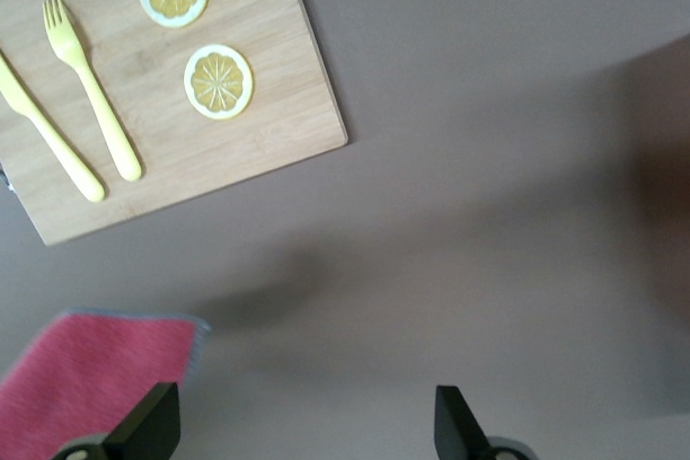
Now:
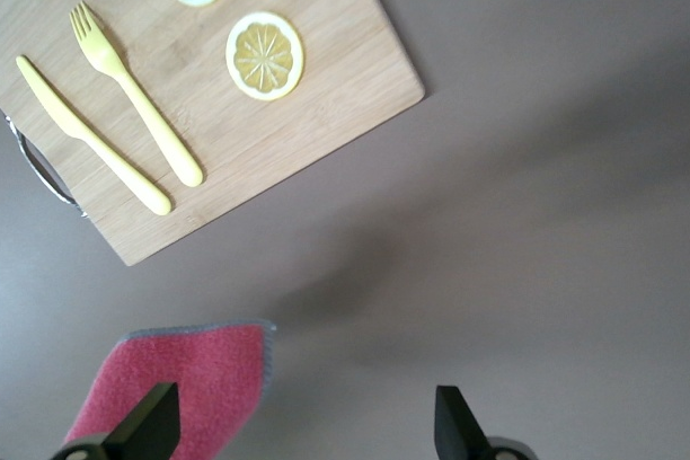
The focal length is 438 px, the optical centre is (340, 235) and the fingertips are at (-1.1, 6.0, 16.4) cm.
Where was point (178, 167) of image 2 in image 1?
[119, 160]
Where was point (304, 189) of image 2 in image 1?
[234, 202]
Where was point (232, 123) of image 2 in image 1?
[179, 131]
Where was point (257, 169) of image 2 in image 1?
[194, 176]
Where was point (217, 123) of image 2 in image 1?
[164, 128]
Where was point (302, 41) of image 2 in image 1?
[253, 76]
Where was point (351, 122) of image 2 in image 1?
[283, 151]
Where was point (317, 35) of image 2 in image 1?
[266, 74]
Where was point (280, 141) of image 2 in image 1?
[219, 155]
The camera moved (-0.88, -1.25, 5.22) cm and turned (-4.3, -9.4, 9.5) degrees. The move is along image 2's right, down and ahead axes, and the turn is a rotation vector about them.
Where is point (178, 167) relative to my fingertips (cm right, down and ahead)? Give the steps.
Same point in image 1: (119, 160)
Lens distortion: small, but the parallax is too slight for a reliable depth
Estimated depth: about 36.4 cm
Right of the camera = (x - centre x) * depth / focal length = (178 - 340) * 36.4 / 438 = -13.5 cm
Down from the camera = (y - centre y) * depth / focal length = (167 - 235) * 36.4 / 438 = -5.7 cm
From the fingertips = (right, down, depth) - fingertips = (-13.5, -5.7, 36.4) - (-1.1, 6.0, 16.4) = (-12.4, -11.7, 20.0) cm
Is that point where the fingertips would close? no
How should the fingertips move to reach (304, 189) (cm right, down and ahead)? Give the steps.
Same point in image 1: (234, 202)
Lens distortion: small
Corrected for the turn = (234, 202) rotated by (4.3, 9.4, -9.5) degrees = (300, 182)
Parallax in y = 182 - 189 = -7 px, too small to triangulate
Estimated depth: about 36.8 cm
Right of the camera = (x - centre x) * depth / focal length = (304 - 340) * 36.8 / 438 = -3.0 cm
Down from the camera = (y - centre y) * depth / focal length = (189 - 235) * 36.8 / 438 = -3.9 cm
From the fingertips = (right, down, depth) - fingertips = (-3.0, -3.9, 36.8) - (-1.1, 6.0, 16.4) = (-1.9, -9.9, 20.4) cm
Is that point where the fingertips would close? no
